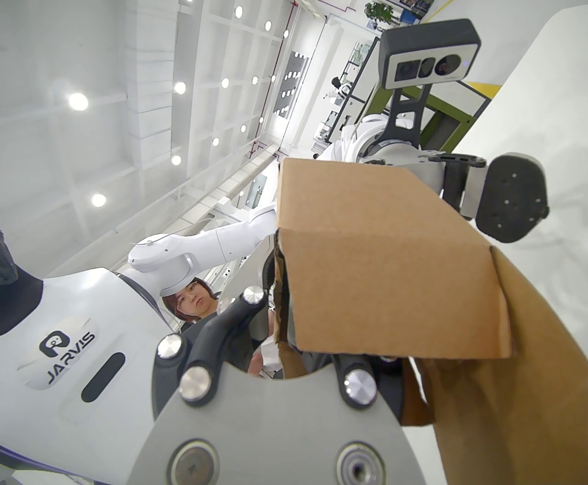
depth to the carton @ [382, 275]: 0.07 m
the surface at [465, 290] camera range: 0.07 m
distant one of the surface at [289, 120], the surface at [334, 73]: the surface at [289, 120]
depth to the surface at [285, 84]: 5.26 m
larger camera distance the surface at [332, 291] or the surface at [239, 192]: the surface at [239, 192]
the surface at [154, 98] → the carton @ [382, 275] length: 4.97 m
